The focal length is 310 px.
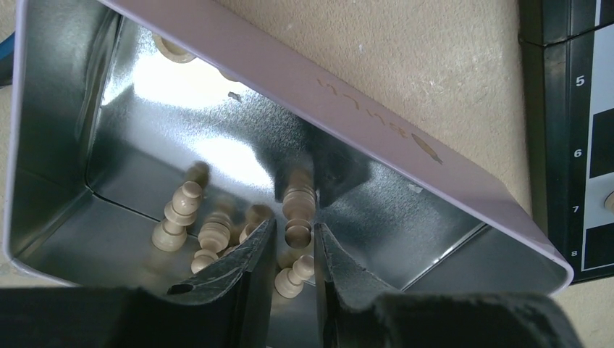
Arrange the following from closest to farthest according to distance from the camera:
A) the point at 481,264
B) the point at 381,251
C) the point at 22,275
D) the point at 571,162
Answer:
1. the point at 571,162
2. the point at 481,264
3. the point at 381,251
4. the point at 22,275

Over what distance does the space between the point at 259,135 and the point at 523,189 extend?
131 mm

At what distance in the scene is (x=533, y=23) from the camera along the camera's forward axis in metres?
0.105

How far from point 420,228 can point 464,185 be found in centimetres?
6.2

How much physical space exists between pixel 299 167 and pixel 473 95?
8.1 cm

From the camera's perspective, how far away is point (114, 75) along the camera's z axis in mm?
123

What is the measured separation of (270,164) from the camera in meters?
0.148

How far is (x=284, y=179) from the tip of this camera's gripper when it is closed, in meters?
0.024

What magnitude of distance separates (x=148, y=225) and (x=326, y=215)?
0.095 metres

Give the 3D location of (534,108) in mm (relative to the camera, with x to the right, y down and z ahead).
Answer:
(89, -27, 123)

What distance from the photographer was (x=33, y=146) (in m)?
0.098

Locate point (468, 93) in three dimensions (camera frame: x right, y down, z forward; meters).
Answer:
(0.065, -0.034, 0.128)

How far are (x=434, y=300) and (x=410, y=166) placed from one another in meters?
0.067

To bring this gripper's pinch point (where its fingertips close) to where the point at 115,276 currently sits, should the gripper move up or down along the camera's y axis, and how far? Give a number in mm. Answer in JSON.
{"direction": "down", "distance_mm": 20}

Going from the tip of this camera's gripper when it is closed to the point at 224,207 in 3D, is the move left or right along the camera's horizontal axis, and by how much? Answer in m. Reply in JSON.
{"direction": "left", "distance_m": 0.038}

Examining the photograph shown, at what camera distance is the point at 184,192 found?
14.1 centimetres

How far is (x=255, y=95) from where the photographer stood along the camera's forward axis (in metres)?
0.128

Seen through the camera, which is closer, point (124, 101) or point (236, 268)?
point (236, 268)

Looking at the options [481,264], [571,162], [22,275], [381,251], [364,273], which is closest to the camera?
[364,273]

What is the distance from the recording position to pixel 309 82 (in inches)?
3.90

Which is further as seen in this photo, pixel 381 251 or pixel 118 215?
pixel 381 251

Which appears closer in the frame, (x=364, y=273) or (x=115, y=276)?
(x=364, y=273)

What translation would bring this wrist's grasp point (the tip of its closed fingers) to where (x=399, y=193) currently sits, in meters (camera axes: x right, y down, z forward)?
(0.051, -0.015, 0.007)

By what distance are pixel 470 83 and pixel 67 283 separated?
18.1 centimetres

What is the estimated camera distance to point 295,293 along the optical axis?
0.588 ft

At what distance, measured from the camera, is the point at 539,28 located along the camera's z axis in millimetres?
103

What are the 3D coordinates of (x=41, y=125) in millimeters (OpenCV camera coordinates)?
(-85, -16, 98)
